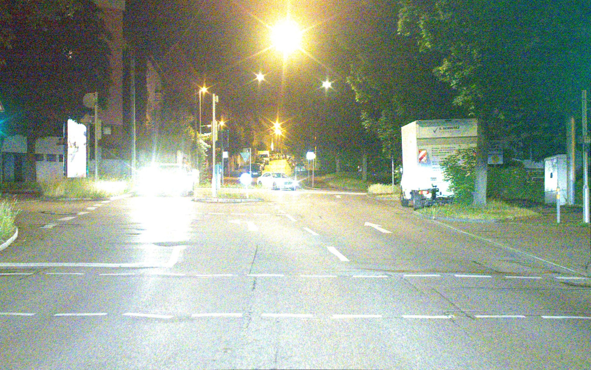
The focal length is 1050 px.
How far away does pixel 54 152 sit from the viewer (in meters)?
66.5

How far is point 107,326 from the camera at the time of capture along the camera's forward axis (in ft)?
32.7

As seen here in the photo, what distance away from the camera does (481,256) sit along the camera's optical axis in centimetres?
1822

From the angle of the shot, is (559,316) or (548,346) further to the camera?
(559,316)

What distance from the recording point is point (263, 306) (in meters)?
11.3

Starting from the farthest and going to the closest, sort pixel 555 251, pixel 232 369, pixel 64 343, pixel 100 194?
pixel 100 194 > pixel 555 251 > pixel 64 343 > pixel 232 369

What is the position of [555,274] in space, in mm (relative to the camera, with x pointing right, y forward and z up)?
(3723, 15010, -1320)

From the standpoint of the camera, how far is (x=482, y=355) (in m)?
8.49

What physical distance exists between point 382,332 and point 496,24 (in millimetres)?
20440

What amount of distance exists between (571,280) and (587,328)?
15.2 ft

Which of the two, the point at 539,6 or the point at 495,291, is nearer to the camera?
the point at 495,291

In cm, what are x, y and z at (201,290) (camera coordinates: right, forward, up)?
(-113, 1291, -133)

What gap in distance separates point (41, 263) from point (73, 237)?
5225 mm

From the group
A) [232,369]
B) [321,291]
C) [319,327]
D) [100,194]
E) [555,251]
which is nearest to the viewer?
[232,369]

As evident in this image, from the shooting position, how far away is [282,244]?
2032 cm

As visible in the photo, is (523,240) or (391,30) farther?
(391,30)

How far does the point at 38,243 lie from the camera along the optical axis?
1982 centimetres

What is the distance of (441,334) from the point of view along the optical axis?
9.56m

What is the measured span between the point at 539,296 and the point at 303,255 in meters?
6.24

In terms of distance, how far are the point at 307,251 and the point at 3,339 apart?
33.4 feet

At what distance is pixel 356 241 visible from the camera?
20845 mm

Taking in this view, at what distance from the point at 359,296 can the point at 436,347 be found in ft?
11.3

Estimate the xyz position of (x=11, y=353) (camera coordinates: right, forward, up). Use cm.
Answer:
(-228, 852, -138)
